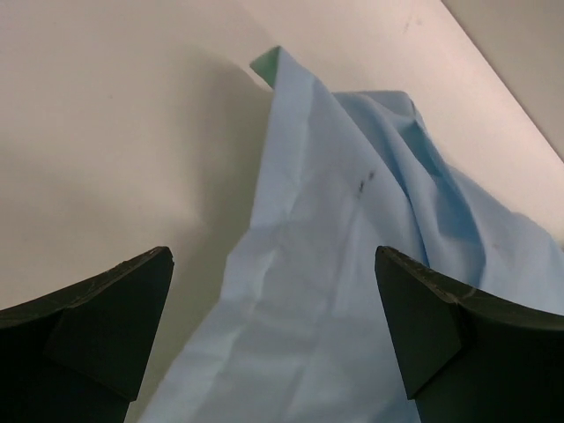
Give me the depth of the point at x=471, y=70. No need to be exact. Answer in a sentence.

The camera sees the point at x=471, y=70 at a depth of 46 centimeters.

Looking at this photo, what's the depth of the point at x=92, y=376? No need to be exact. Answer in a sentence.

From where the picture was taken, the point at x=92, y=376 is about 9 centimeters away.

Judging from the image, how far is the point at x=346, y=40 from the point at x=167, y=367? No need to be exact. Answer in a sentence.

A straight line from the point at x=346, y=40 to the point at x=167, y=367 would be 40 centimeters long.

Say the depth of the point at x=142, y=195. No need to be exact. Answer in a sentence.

The point at x=142, y=195 sits 32 centimeters from the camera.

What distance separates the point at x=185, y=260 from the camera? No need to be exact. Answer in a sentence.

From where the picture was taken, the point at x=185, y=260 is about 33 centimeters away.

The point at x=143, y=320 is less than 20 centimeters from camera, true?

yep

